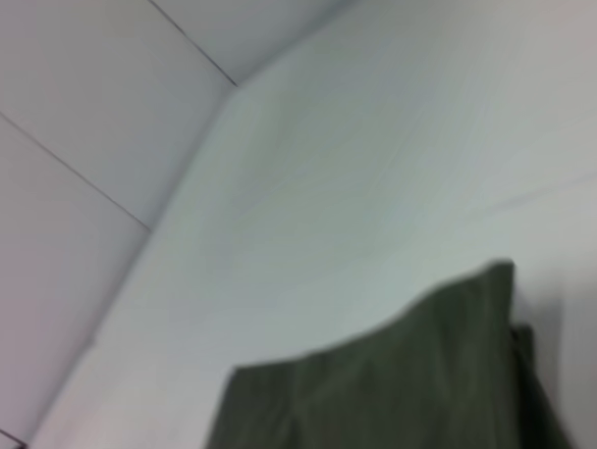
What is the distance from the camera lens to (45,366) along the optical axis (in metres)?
0.908

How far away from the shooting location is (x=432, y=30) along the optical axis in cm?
65.7

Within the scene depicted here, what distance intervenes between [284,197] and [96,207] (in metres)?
0.465

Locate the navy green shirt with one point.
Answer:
(399,392)

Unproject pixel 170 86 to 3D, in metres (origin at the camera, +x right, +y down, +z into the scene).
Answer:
(-0.244, -0.264, 1.182)

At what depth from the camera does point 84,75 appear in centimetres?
106.1

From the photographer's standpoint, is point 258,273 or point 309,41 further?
point 309,41

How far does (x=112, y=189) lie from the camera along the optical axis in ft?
3.452

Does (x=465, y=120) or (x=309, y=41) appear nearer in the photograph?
(x=465, y=120)

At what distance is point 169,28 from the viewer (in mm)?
1201

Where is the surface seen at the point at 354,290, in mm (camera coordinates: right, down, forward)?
(44, 52, 487)

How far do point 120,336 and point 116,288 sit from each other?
0.147 meters

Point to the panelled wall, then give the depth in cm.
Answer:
(85,105), 105.1 cm

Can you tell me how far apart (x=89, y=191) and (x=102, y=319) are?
0.783 feet

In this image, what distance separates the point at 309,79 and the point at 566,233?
55.0 cm

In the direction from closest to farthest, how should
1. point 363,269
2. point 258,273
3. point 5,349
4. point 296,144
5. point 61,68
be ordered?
point 363,269 < point 258,273 < point 296,144 < point 5,349 < point 61,68

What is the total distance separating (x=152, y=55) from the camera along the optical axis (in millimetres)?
1167

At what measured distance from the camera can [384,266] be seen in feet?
1.561

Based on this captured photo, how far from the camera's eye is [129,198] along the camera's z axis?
107.1cm
